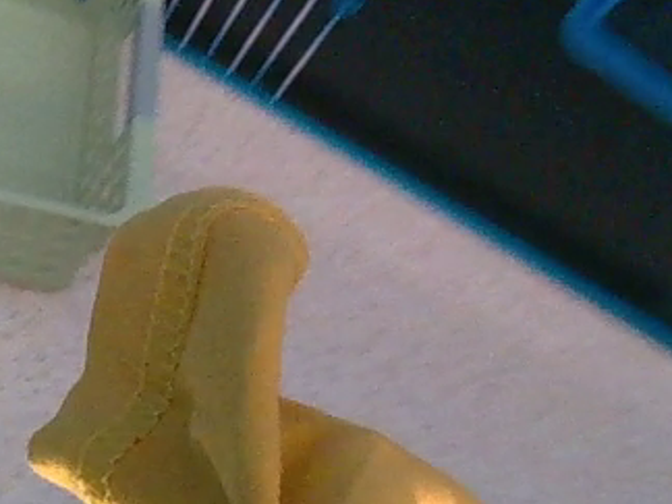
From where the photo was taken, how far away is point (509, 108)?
551mm

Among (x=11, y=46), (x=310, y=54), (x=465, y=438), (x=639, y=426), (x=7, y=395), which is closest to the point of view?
(x=7, y=395)

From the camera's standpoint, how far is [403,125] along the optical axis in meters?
0.576

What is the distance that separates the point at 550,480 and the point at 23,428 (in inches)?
12.87

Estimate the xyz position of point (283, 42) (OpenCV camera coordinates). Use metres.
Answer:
(-0.036, -0.138, 0.535)

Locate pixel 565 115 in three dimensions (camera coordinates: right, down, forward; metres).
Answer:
(0.150, -0.090, 0.548)

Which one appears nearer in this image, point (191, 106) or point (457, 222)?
point (191, 106)

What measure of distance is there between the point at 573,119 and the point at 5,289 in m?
0.374

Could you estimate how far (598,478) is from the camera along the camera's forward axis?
1.777ft

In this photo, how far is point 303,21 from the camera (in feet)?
1.711

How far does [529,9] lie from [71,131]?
0.915 ft

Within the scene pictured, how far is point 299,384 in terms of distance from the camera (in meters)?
0.448

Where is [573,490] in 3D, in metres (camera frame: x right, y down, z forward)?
(0.150, 0.152, 0.524)

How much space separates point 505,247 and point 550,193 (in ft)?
0.166

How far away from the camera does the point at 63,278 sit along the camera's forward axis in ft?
1.251

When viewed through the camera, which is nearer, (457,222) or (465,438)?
(465,438)

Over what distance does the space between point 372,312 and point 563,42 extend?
0.202m

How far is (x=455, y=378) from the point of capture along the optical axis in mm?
516

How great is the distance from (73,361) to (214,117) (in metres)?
0.199

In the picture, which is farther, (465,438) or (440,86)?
(440,86)

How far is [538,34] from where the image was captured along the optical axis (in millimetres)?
506

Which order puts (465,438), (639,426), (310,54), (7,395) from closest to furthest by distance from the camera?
(7,395) < (465,438) < (310,54) < (639,426)

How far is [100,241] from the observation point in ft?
1.134
